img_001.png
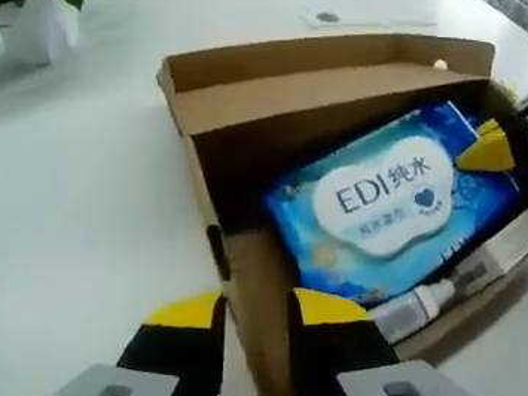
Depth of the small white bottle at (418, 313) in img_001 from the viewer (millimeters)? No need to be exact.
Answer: Roughly 180 millimetres.
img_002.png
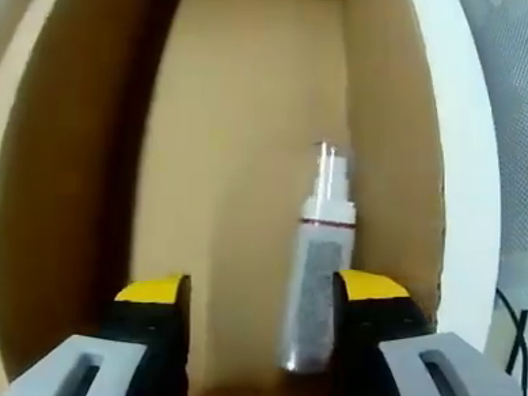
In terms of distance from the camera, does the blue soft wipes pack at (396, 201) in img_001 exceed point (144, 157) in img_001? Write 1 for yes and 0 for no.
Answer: 0
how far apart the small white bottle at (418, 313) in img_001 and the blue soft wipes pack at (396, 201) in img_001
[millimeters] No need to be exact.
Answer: Roughly 79 millimetres.
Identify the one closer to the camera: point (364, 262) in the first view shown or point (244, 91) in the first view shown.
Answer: Point (364, 262) in the first view shown.
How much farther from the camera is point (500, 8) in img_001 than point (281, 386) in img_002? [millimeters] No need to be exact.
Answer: 2602 millimetres.
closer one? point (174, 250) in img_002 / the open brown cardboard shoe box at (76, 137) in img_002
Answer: The open brown cardboard shoe box at (76, 137) in img_002.
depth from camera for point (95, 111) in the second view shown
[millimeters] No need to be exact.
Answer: Roughly 129 millimetres.
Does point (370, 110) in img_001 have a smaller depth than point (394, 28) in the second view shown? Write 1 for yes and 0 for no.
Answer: 0
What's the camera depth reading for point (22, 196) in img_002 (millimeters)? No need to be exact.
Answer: Roughly 85 millimetres.
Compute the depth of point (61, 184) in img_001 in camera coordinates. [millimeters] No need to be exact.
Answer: Roughly 261 millimetres.
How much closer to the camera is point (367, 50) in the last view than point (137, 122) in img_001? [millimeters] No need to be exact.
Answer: 172 millimetres.
